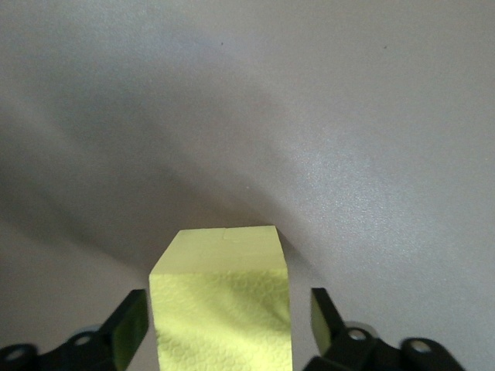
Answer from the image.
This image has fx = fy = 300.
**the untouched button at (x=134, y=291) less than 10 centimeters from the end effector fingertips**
No untouched button in view.

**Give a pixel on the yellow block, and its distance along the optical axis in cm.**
(x=223, y=301), 12 centimeters

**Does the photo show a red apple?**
Nope.

